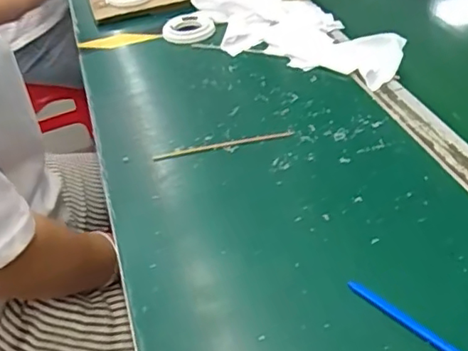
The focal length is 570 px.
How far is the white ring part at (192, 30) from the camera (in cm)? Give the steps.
Edges: (162, 34), (215, 25)
Physical size ≈ 7.8 cm
Size in the image = √((215 - 162)² + (34 - 25)²) = 54 px
Distance = focal length × physical size / size in the image = 570 × 7.8 / 54 = 82.3 cm
